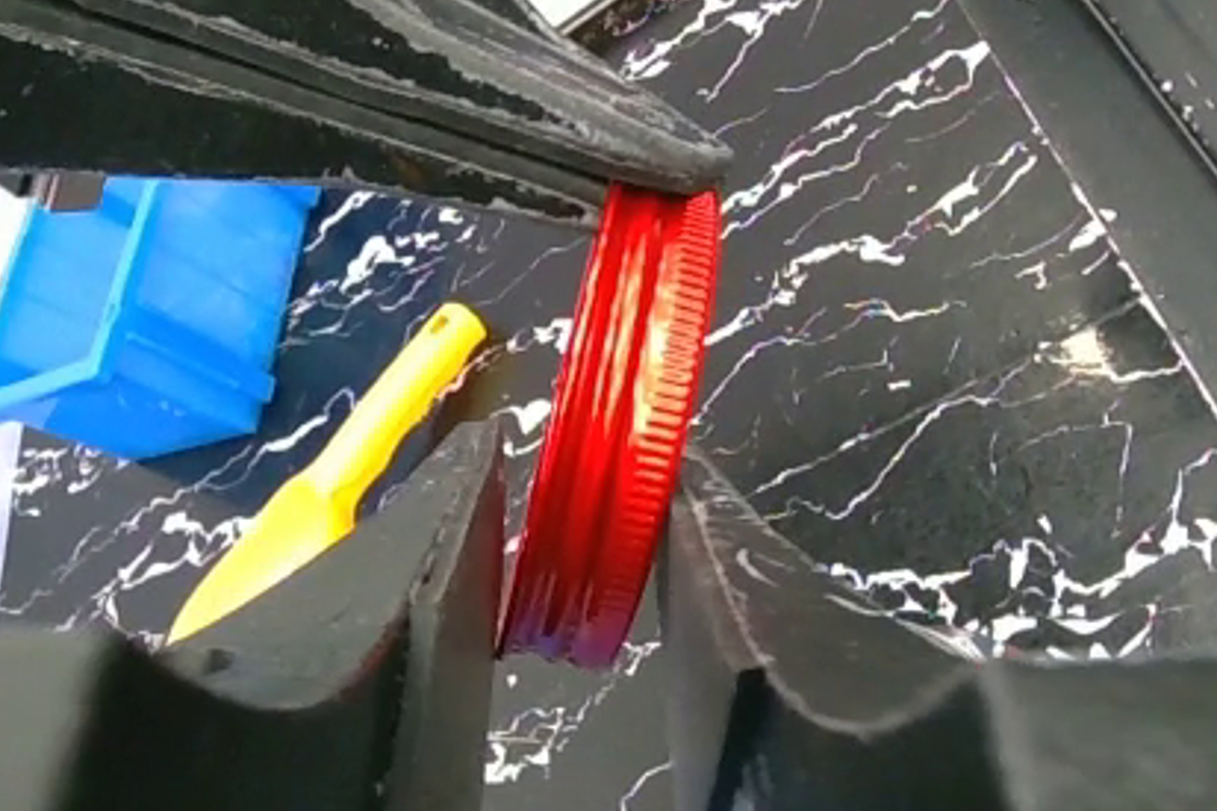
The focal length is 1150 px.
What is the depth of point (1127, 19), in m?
0.444
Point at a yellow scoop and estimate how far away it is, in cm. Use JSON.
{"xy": [307, 517], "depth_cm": 54.4}
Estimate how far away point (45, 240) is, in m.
0.726
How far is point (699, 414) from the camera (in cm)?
48.5
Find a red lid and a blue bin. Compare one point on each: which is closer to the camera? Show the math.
Red lid: at (640, 319), depth ≈ 11.9 cm
Blue bin: at (137, 317), depth ≈ 60.8 cm
Comparison: 11.9 < 60.8
Closer to the camera: red lid
